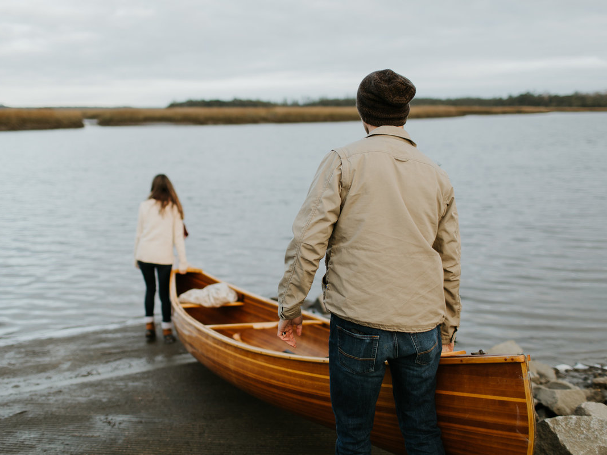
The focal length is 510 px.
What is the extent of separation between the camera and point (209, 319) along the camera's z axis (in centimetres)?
591

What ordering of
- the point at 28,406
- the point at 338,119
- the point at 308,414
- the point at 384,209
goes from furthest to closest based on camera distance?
1. the point at 338,119
2. the point at 28,406
3. the point at 308,414
4. the point at 384,209

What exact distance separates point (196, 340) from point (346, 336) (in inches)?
109

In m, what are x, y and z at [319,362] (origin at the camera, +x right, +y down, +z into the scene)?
(0.10, 0.85, 3.21)

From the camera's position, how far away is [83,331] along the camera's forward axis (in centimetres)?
631

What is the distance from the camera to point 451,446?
2.62m

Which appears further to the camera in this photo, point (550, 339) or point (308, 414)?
point (550, 339)

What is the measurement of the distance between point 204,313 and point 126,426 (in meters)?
2.03

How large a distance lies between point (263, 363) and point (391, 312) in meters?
1.79

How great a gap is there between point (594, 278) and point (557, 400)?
17.6 feet

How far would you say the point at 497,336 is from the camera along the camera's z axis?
6552 mm

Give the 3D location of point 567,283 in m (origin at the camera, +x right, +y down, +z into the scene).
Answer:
(4.30, 0.91, 8.43)

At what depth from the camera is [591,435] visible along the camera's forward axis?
315cm

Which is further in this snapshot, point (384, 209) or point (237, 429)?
point (237, 429)

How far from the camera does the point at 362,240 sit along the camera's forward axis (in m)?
2.20

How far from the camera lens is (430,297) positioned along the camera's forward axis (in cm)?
229

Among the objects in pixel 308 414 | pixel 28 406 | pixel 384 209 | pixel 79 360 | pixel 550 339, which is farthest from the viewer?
pixel 550 339

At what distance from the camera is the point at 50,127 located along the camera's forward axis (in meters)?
53.7

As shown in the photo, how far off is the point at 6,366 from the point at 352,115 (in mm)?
64800

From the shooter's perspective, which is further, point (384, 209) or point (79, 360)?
point (79, 360)

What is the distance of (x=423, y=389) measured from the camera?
242cm

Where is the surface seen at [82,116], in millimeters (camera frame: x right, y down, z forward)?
(-25096, -12644, 57618)

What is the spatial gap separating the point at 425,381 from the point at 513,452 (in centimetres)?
54
